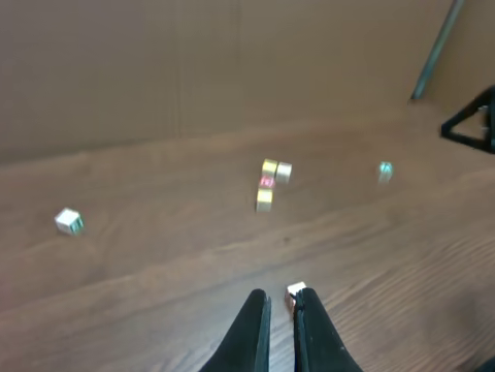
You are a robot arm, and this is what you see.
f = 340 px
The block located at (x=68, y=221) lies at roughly 58.8 centimetres from the camera.
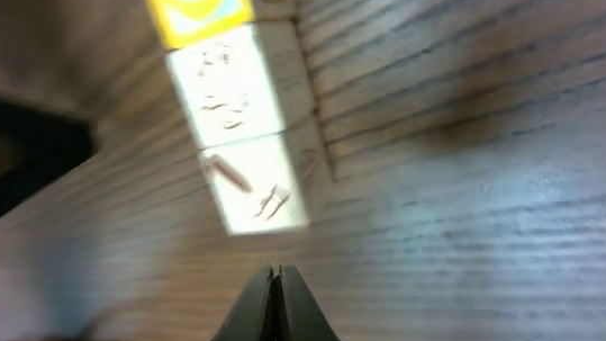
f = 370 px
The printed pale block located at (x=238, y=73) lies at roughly 10.4 centimetres from the camera.
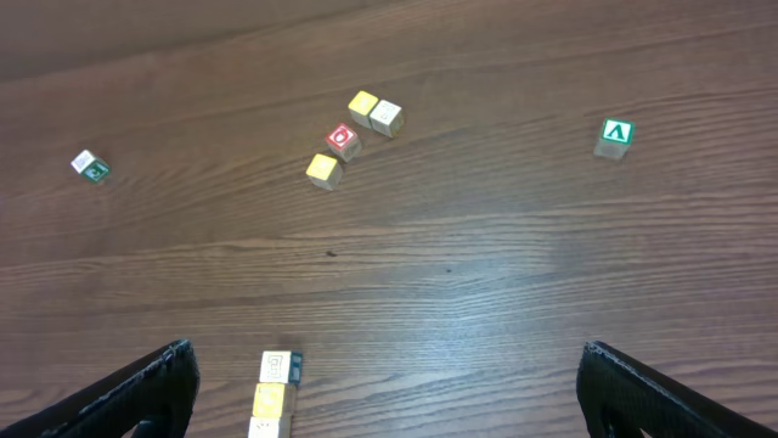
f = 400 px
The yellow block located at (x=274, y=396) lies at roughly 38.0 centimetres from the camera.
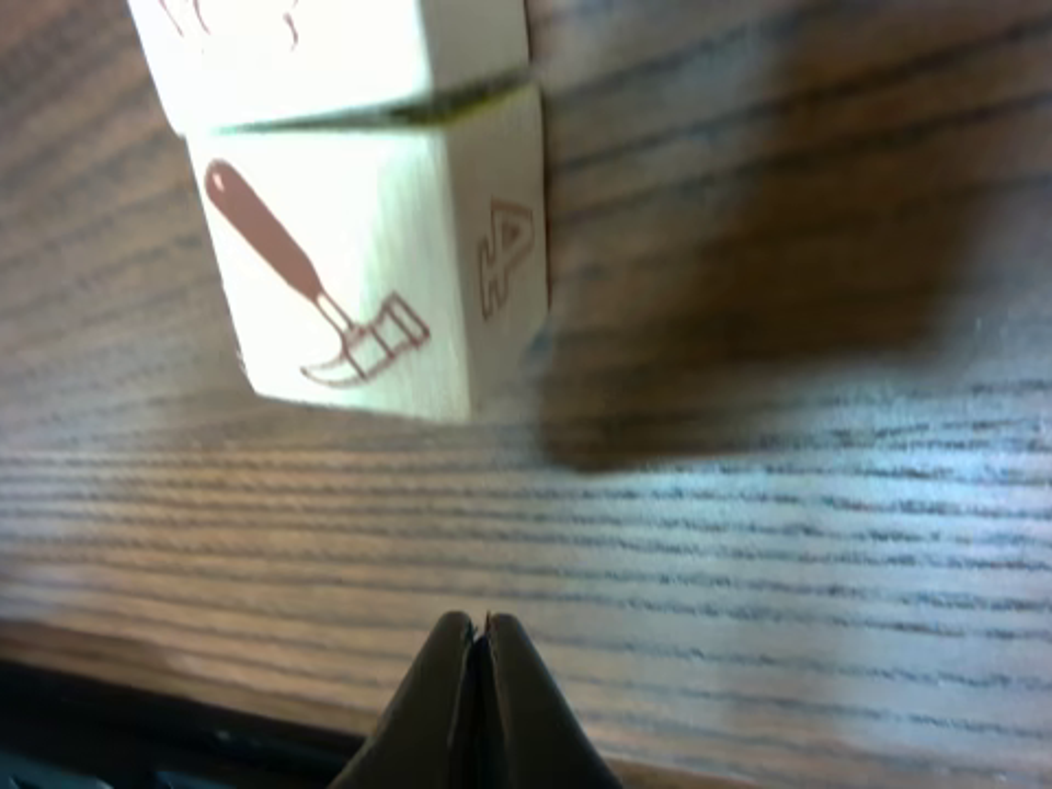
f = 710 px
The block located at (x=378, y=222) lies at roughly 6.9 centimetres from the camera.
